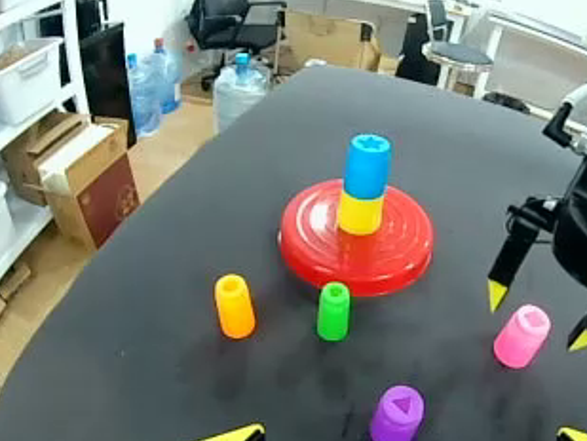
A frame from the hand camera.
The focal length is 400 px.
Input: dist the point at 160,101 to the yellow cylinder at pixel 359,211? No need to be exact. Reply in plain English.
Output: The real-world distance between the point at 160,101 and the yellow cylinder at pixel 359,211 is approximately 2.5 metres.
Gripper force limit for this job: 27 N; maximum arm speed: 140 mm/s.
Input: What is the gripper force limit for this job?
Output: The gripper force limit is 27 N.
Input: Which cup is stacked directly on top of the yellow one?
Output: The blue cup is on top of the yellow one.
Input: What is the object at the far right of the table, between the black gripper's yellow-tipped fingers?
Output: A pink cup
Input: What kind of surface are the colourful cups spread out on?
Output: A dark grey tabletop
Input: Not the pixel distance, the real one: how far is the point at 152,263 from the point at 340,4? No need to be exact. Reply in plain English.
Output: distance from the point at 152,263 to the point at 340,4 is roughly 2.8 metres
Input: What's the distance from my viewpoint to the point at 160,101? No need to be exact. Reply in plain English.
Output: The scene depth at the point at 160,101 is 2.6 metres.
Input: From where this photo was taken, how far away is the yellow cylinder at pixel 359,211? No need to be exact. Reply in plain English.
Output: The yellow cylinder at pixel 359,211 has a depth from the camera of 0.4 metres.
